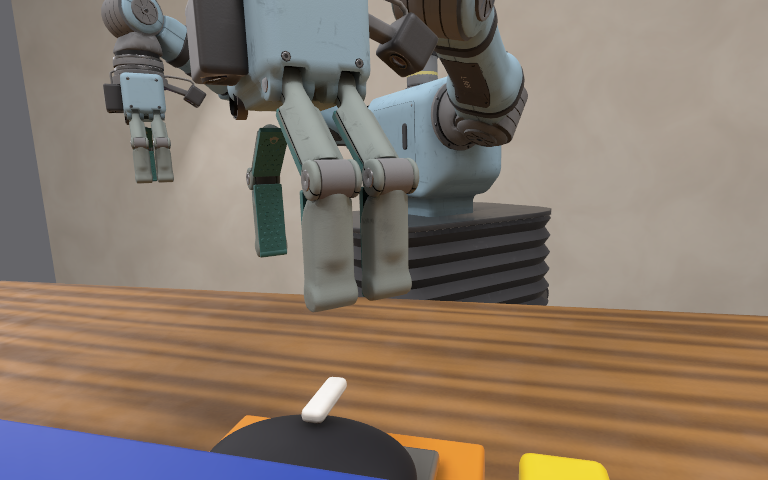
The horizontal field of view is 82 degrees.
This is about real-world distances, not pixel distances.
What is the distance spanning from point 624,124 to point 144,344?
7.301ft

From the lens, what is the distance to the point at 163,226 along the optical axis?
285.1cm

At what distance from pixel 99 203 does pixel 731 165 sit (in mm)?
3603

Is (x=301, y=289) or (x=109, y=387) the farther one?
(x=301, y=289)

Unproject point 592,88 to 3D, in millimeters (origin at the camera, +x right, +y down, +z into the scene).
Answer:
(986, -717, 2090)

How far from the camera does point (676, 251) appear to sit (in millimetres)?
2114

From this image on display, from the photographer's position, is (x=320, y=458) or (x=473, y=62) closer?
(x=320, y=458)

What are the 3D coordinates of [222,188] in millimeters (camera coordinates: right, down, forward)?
(-984, -314, 2693)

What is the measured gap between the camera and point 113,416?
330mm

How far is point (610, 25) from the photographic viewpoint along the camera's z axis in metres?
2.029

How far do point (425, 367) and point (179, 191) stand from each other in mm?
2757

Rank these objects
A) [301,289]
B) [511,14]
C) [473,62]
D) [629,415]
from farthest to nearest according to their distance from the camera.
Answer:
[301,289]
[511,14]
[473,62]
[629,415]

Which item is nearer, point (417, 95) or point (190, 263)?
point (417, 95)

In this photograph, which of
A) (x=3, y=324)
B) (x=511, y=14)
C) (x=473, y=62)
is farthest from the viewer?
(x=511, y=14)

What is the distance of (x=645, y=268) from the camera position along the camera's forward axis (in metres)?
2.161

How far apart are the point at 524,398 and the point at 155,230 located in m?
3.001

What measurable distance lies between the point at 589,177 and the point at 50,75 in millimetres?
3349

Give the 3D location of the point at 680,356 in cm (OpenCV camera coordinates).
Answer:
(26.7, 10.5, 39.7)

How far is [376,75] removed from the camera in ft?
7.678

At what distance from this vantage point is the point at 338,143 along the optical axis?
987 millimetres

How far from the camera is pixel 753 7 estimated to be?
188.3 cm

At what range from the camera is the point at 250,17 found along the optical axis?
0.625 ft

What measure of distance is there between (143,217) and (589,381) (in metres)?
3.071
